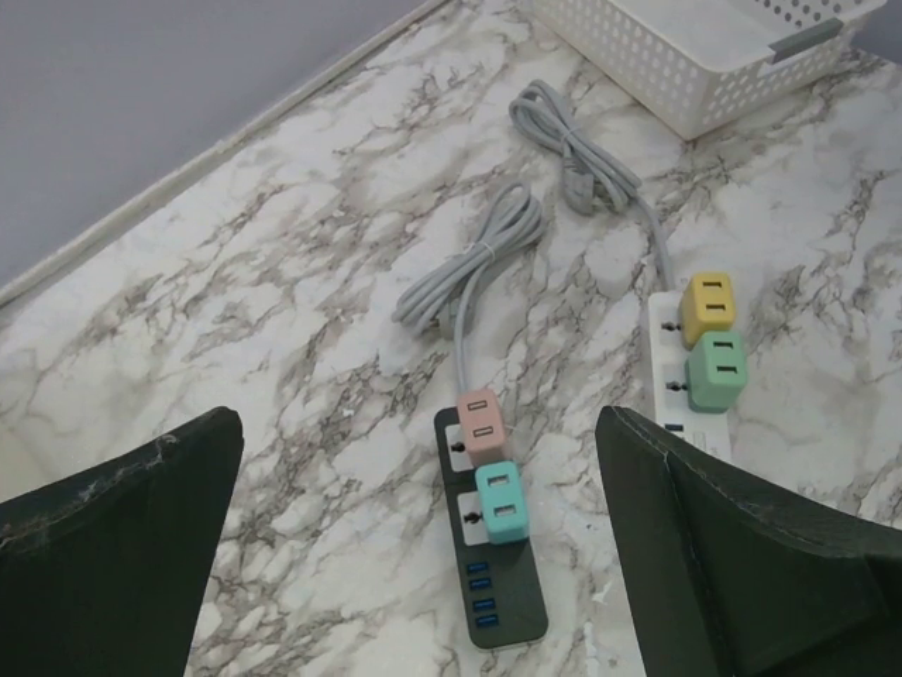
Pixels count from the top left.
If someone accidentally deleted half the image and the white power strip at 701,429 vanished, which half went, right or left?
Right
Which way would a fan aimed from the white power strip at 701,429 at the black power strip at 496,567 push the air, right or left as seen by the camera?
Left
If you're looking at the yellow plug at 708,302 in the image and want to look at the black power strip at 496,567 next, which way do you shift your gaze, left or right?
Left
